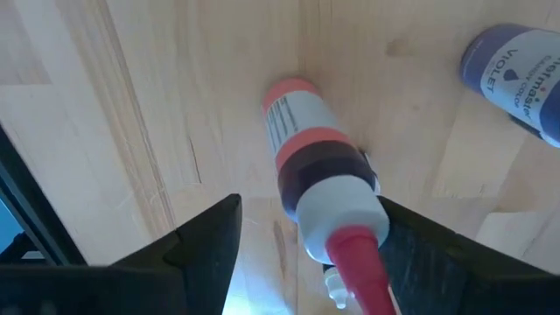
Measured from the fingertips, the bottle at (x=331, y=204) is 3 cm away.
